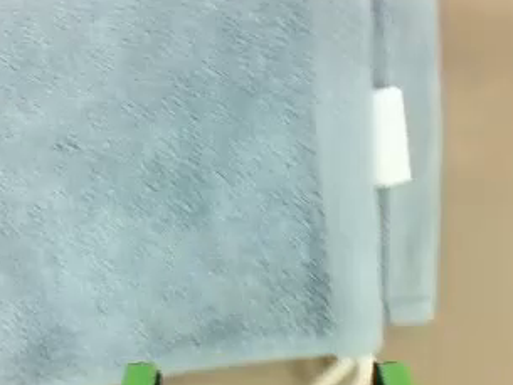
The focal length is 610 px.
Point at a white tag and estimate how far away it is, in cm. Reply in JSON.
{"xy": [389, 113], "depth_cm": 18.6}
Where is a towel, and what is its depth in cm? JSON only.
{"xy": [113, 42], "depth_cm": 17.0}
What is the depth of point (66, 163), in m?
0.183
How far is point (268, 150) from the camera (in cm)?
18.7
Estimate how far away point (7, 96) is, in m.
0.173
